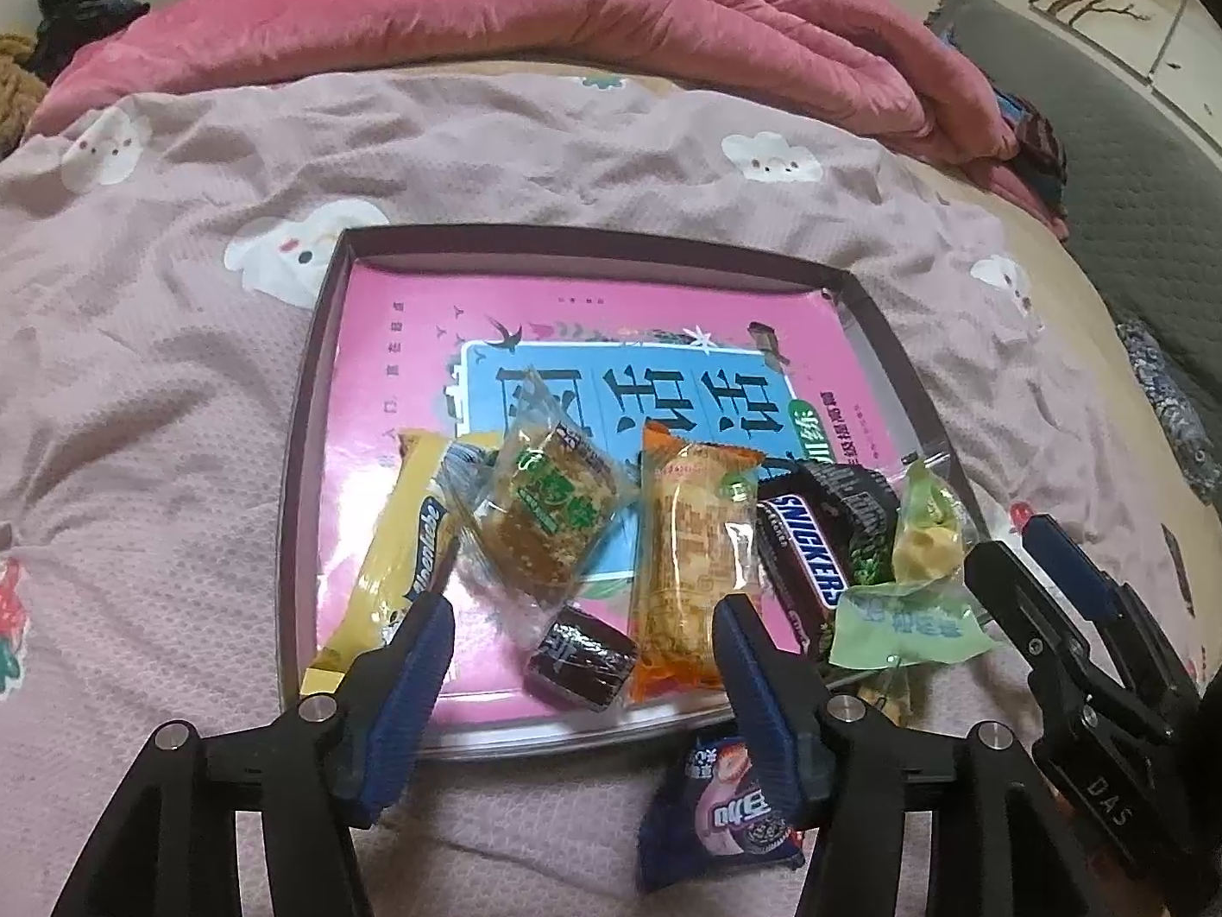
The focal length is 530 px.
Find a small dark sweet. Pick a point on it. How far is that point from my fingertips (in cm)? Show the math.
Where the fingertips would meet: at (587, 605), depth ≈ 13.1 cm
Small dark sweet: at (582, 655), depth ≈ 15.4 cm
Ahead = object depth − fingertip depth = 15.4 − 13.1 = 2.3 cm
Right of the fingertips ≈ -0.1 cm
Down from the fingertips ≈ 2.2 cm
Total distance = √(ahead² + right² + down²) = √(2.3² + (-0.1)² + 2.2²) = 3.2 cm
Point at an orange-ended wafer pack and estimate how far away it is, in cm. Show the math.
Location: (689, 555)
Opposite edges: (637, 560), (755, 569)
Size in pixels = √((755 − 637)² + (569 − 560)²) = 118 px
True size ≈ 4.3 cm
Depth = focal length × true size / size in pixels = 530 × 4.3 / 118 = 19.3 cm
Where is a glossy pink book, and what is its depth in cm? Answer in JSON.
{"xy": [599, 324], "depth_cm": 26.0}
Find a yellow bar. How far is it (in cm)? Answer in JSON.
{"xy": [399, 555], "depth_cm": 15.1}
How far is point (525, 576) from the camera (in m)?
0.172
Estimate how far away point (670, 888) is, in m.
0.140
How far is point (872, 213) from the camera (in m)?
0.396
